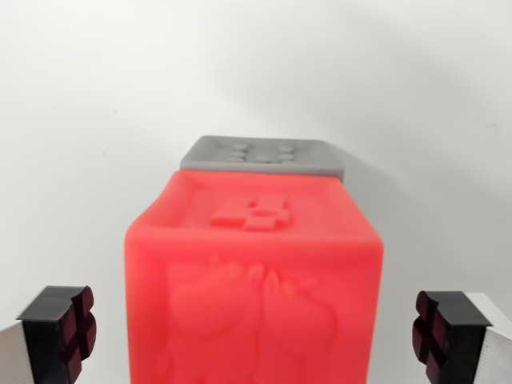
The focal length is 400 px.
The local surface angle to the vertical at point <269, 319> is 86°.
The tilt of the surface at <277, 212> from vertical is 0°.
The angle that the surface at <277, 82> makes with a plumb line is 90°.
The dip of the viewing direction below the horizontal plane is 74°.
